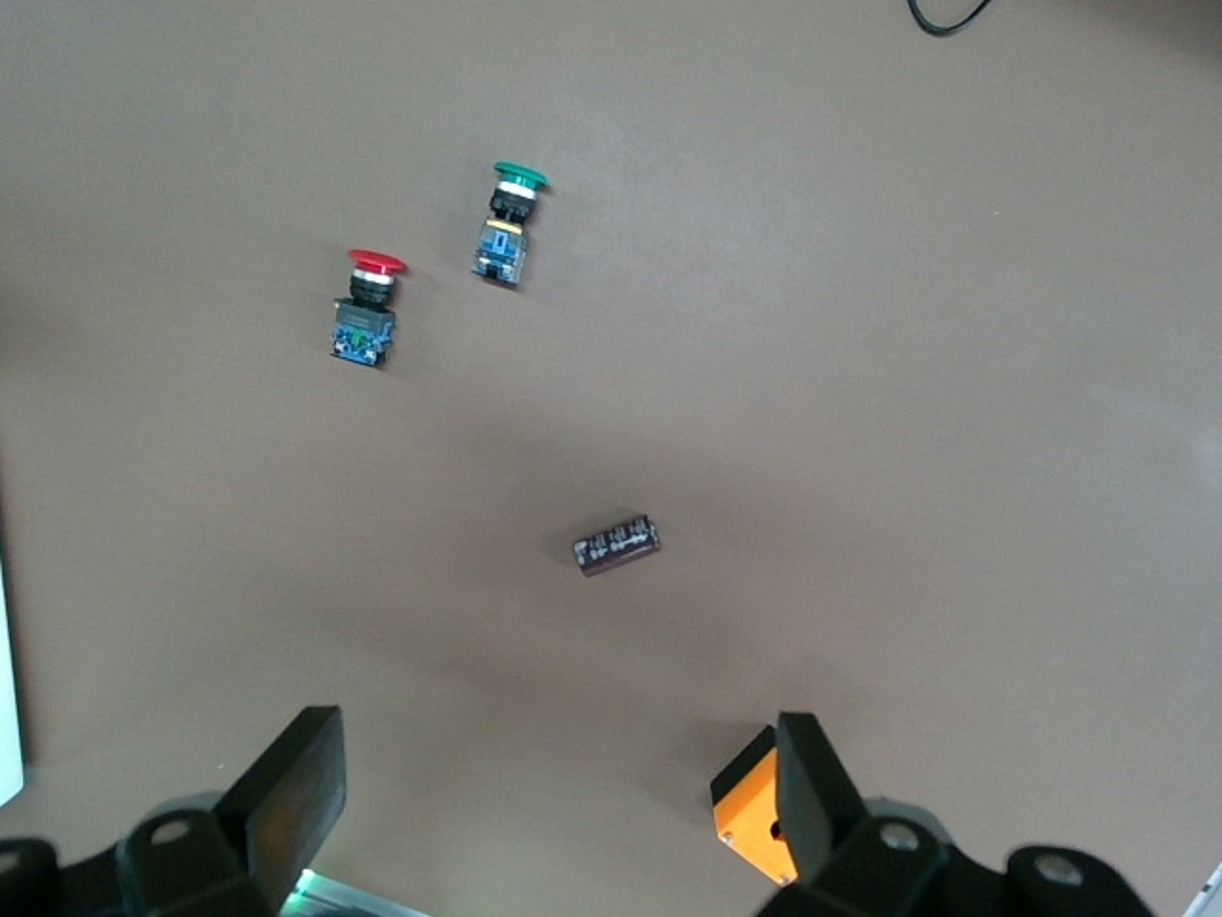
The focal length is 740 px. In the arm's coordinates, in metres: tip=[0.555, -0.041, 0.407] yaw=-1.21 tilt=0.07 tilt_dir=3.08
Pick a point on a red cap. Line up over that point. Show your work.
Red cap: pixel (371, 262)
Where the gripper would land: (610, 445)
Gap right in the image ≈ -0.162 m
Gap up in the image ≈ 0.136 m
Image right, in the arm's axes = (cos(yaw), sin(yaw)) = (cos(-1.21), sin(-1.21)) = (0.353, -0.936)
Image up, in the arm's axes = (-sin(yaw), cos(yaw)) = (0.936, 0.353)
Move = gap right × image right + gap up × image up = -0.162 × (0.353, -0.936) + 0.136 × (0.936, 0.353) = (0.070, 0.200) m
Goal = tip + move = (0.555, -0.041) + (0.070, 0.200) = (0.625, 0.159) m
Distance to move = √(0.070² + 0.200²) = 0.212 m
Lined up before the move (within 0.02 m)? 0.212 ≥ 0.02, so no
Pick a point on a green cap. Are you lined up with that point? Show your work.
Green cap: pixel (516, 172)
Where the gripper would land: (610, 445)
Gap right in the image ≈ -0.059 m
Gap up in the image ≈ 0.194 m
Image right, in the arm's axes = (cos(yaw), sin(yaw)) = (cos(-1.21), sin(-1.21)) = (0.353, -0.936)
Image up, in the arm's axes = (-sin(yaw), cos(yaw)) = (0.936, 0.353)
Move = gap right × image right + gap up × image up = -0.059 × (0.353, -0.936) + 0.194 × (0.936, 0.353) = (0.161, 0.124) m
Goal = tip + move = (0.555, -0.041) + (0.161, 0.124) = (0.716, 0.083) m
Distance to move = √(0.161² + 0.124²) = 0.203 m
Lined up (within 0.02 m)? 0.203 ≥ 0.02, so no
